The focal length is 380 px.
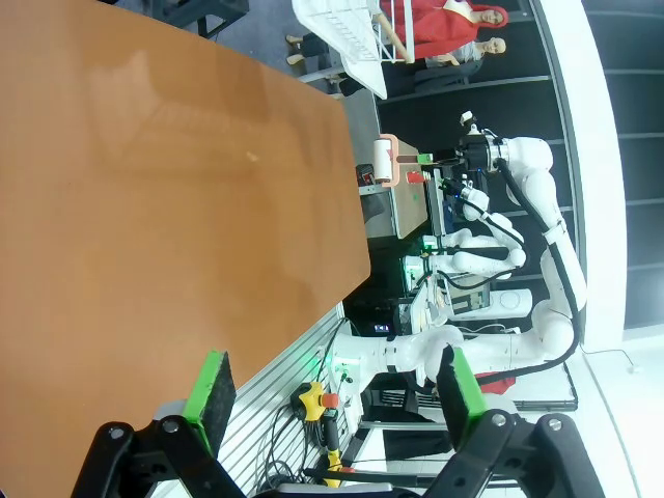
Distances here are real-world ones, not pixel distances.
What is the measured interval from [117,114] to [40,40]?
0.465 feet

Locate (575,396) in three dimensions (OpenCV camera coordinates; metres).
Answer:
(2.180, 1.273, 2.707)

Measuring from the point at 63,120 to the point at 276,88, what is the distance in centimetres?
52.9

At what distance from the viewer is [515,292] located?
10.821 ft

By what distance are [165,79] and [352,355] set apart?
2.900 feet

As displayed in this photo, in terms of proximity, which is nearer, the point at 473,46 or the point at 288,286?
the point at 288,286

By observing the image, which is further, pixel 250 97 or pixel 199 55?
pixel 250 97

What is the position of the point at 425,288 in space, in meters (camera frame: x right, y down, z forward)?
(0.635, 0.232, 2.480)

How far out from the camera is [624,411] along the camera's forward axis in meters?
2.293

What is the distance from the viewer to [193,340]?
48.2 centimetres

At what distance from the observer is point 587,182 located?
3.111 m

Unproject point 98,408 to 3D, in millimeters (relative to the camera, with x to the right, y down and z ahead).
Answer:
(-248, 163, 323)

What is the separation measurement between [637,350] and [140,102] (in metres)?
4.559

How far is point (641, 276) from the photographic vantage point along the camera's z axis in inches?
122.92

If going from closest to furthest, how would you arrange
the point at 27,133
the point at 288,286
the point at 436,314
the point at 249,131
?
the point at 27,133
the point at 249,131
the point at 288,286
the point at 436,314

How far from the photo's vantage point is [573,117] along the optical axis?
3026 millimetres

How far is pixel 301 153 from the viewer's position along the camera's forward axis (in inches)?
33.67

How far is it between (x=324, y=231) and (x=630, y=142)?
383.5 centimetres

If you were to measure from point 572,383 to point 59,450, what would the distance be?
377.0 cm

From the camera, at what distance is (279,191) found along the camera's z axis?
743 millimetres

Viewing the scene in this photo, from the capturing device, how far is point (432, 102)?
361.3 centimetres

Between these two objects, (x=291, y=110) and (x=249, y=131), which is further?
(x=291, y=110)

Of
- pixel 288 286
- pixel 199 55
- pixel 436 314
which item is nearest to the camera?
pixel 199 55
